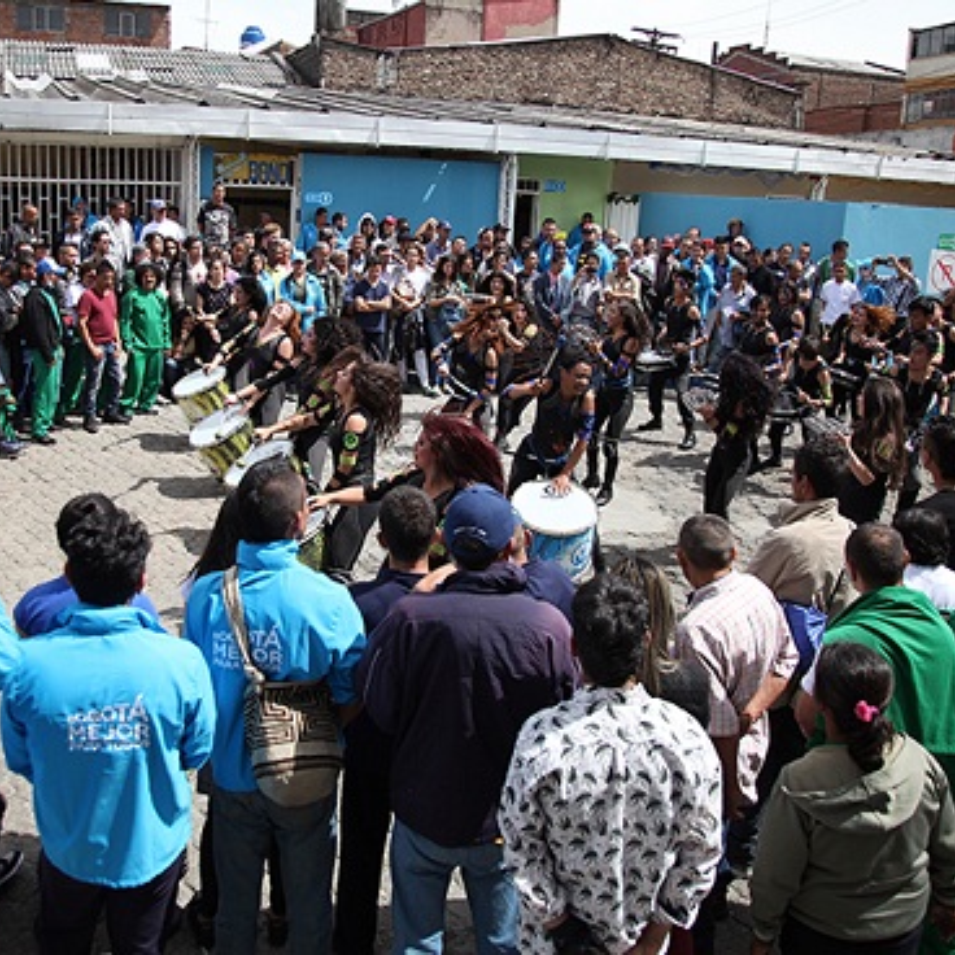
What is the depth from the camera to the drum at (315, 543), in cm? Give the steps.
Opposite edges: (321, 508), (313, 569)
Actual span parallel to the image plane ~ 31.3 cm
Span in the image = sqrt((321 - 313)**2 + (569 - 508)**2) = 62 px
Focal length ~ 1090 px
Distance = focal length * actual span / span in the image = 1090 * 31.3 / 62 = 550.3 cm
